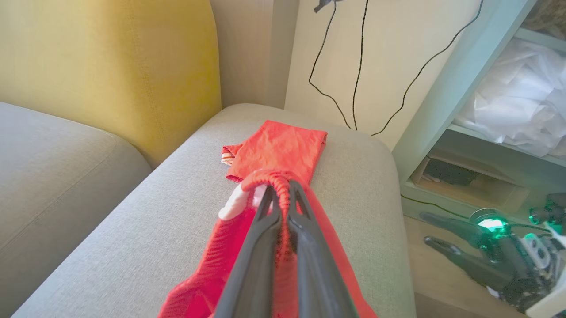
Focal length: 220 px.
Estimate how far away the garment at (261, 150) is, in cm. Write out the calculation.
Real span ≈ 20.7 cm
Opposite edges: (222, 150), (321, 152)
Span in the image = √((321 - 222)² + (152 - 150)²) = 99 px
Distance = focal length × real span / span in the image = 220 × 20.7 / 99 = 46.0 cm
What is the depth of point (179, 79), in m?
0.562
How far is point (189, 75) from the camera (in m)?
0.587
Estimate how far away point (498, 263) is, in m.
0.218
